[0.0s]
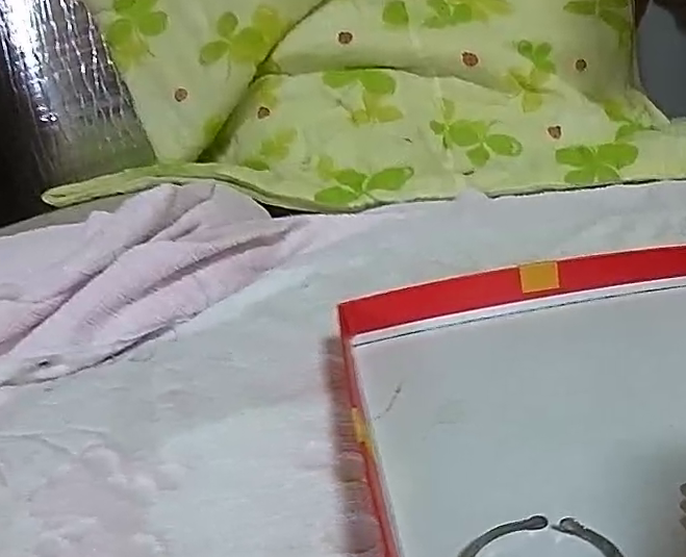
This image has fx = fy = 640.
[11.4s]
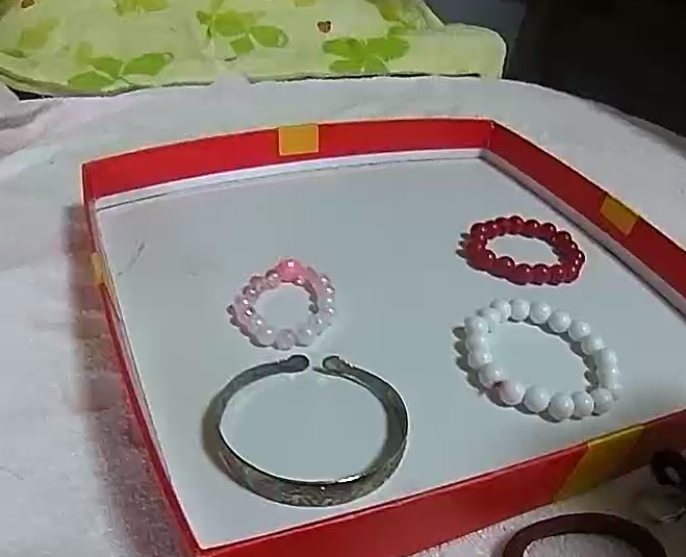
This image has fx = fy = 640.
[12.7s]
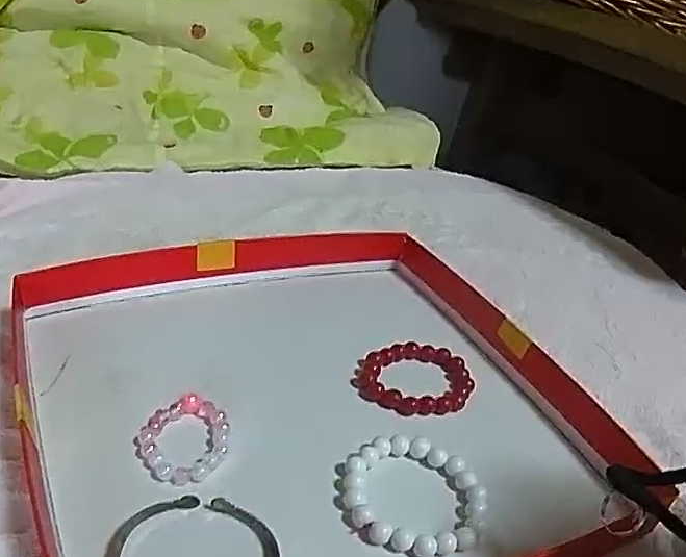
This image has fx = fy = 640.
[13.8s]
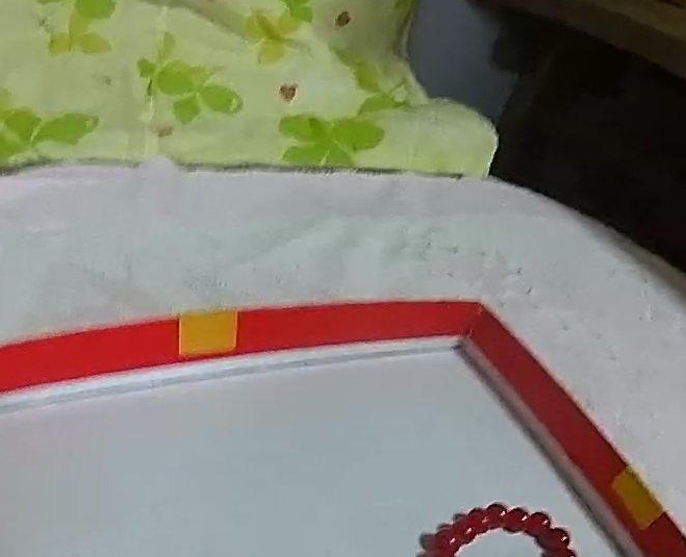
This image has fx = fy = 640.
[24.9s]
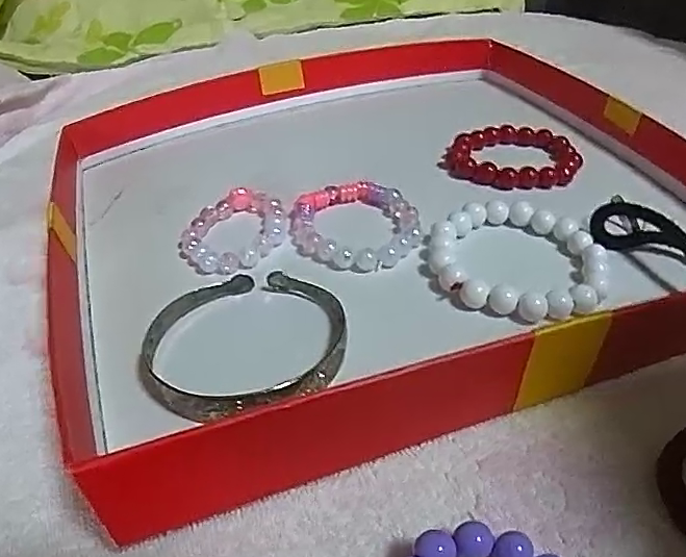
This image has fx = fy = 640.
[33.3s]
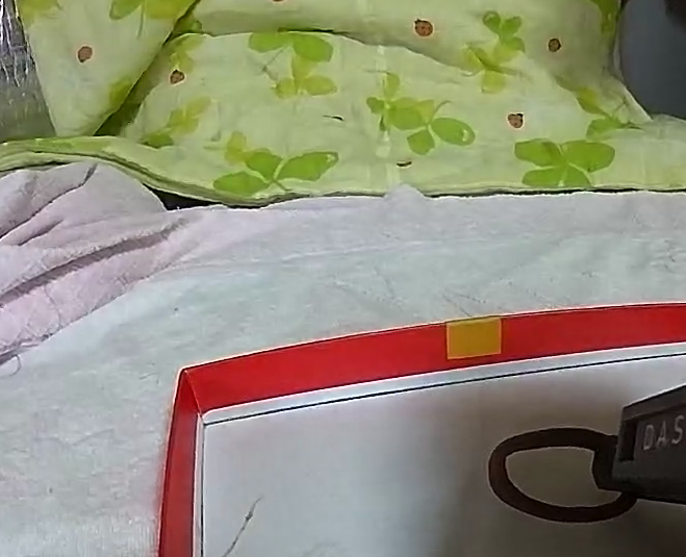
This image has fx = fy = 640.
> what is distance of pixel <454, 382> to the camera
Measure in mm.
275mm
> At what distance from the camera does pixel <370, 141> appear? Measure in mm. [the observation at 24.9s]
318mm
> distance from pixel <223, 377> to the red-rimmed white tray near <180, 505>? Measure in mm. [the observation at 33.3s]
70mm
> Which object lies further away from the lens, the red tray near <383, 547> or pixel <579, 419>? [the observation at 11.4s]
pixel <579, 419>
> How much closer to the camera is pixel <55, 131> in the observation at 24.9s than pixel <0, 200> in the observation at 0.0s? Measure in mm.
494mm
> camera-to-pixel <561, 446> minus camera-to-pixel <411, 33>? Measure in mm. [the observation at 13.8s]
-665mm
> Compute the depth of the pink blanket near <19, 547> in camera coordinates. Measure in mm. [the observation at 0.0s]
282mm
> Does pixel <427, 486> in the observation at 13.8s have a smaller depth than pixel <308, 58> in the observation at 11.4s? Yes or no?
yes
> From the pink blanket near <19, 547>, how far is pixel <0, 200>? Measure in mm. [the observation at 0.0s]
833mm
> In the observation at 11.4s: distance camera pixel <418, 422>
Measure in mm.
212mm
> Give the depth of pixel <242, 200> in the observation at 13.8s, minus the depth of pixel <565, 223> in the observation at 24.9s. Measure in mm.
227mm
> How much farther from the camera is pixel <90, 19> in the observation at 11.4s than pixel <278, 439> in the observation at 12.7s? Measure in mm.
405mm
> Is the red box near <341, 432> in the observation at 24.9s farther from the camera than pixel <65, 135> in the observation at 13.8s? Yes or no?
no
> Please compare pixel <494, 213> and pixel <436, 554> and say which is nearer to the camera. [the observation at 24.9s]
pixel <436, 554>
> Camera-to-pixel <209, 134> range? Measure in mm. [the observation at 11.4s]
473mm
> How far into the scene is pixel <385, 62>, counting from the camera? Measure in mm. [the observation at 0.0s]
819mm
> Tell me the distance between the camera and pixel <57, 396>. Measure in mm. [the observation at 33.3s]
322mm
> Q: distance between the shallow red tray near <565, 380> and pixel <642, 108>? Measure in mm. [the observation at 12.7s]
854mm
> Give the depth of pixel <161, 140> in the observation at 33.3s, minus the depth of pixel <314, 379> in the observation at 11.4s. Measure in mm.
454mm
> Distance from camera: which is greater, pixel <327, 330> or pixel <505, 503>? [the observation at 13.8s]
pixel <327, 330>
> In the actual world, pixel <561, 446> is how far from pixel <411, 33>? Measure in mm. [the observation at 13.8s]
805mm
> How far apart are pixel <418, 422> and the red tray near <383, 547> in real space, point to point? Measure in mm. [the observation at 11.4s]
60mm
